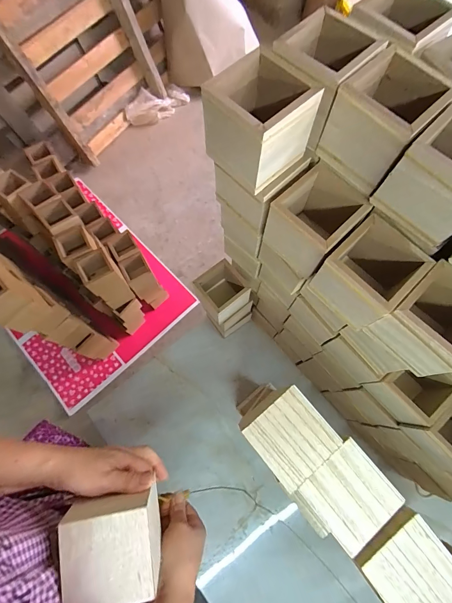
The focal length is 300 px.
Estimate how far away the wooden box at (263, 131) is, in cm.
34.5
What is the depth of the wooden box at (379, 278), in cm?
38.3
